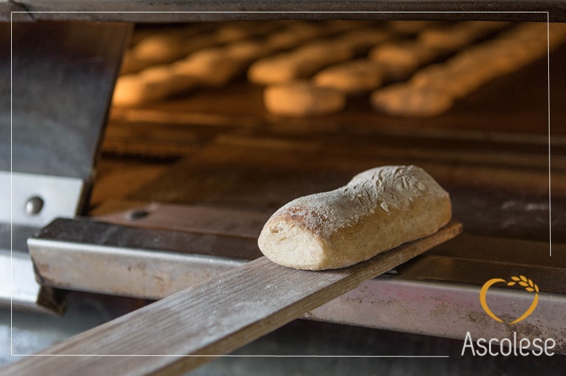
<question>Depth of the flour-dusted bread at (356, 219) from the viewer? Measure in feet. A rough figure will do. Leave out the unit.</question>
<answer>4</answer>
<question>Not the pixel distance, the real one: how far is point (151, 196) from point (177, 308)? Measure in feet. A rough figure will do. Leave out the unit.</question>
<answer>2</answer>
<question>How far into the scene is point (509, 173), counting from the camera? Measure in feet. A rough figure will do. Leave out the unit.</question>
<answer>5</answer>
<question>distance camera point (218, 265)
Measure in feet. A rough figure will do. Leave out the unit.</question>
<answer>4</answer>
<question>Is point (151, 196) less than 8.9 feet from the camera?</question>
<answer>Yes</answer>
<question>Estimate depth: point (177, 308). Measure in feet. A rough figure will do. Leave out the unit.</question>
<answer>3</answer>
